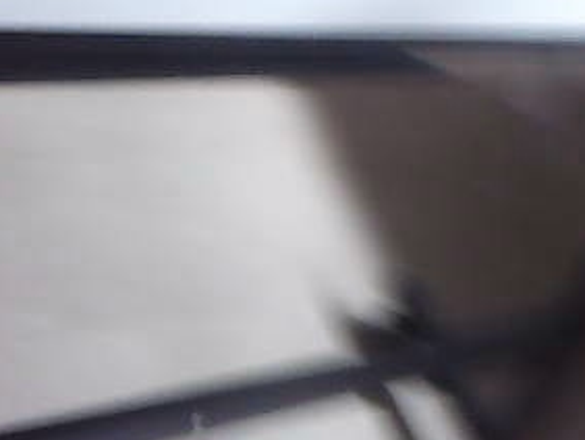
Operator: Give me the range from the camera to the point at x=63, y=198.
Robot: Roughly 1.36 metres.
Operator: From this vantage point, how far off is the point at x=129, y=133?
Robot: Roughly 1.48 metres.
Operator: the depth at the point at x=316, y=306?
Robot: Roughly 1.33 metres.
Operator: Checking: how far is the point at x=372, y=345 from my camera right now?
Robot: Roughly 1.30 metres.
Operator: Please determine how far apart the point at x=316, y=306 and the point at x=129, y=133 are.
Robot: Roughly 0.41 metres.
Operator: Can you measure the point at x=61, y=142 to the point at x=63, y=198?
Robot: Roughly 0.12 metres.
Operator: I'm checking: the point at x=183, y=322 further than 0.52 metres from the camera? (Y/N)
Robot: Y.
